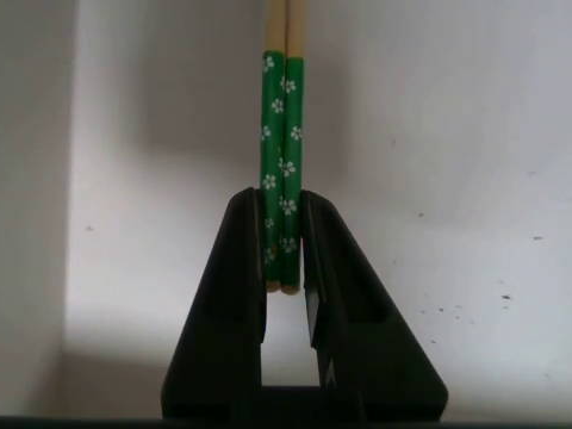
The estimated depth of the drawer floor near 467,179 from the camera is 17.6cm.
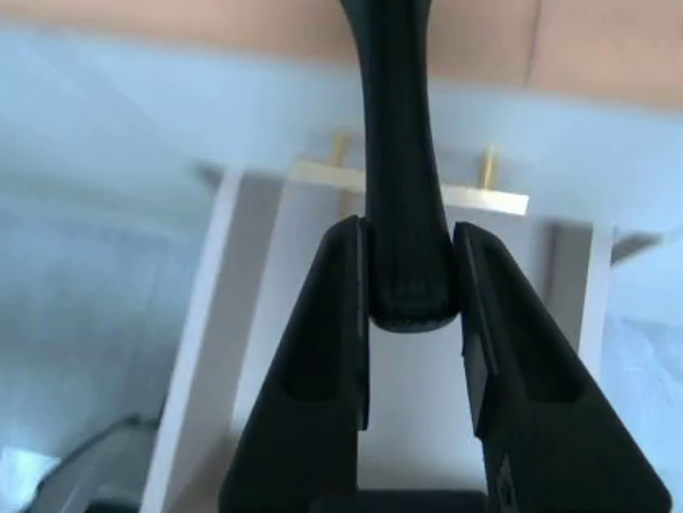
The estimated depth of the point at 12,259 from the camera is 106.8cm.
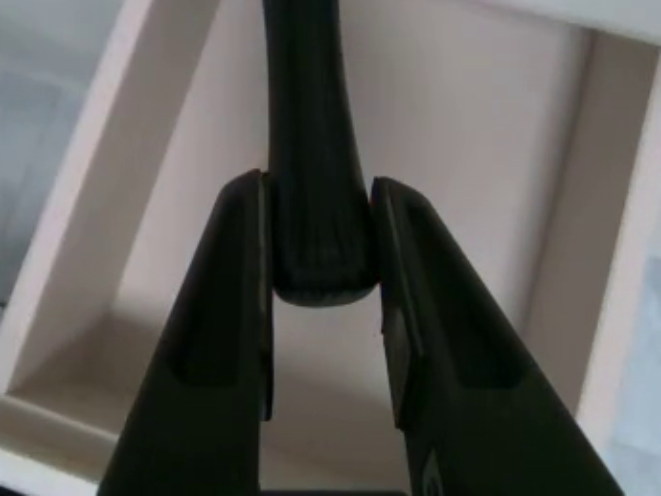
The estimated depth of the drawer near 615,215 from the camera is 37.0cm.
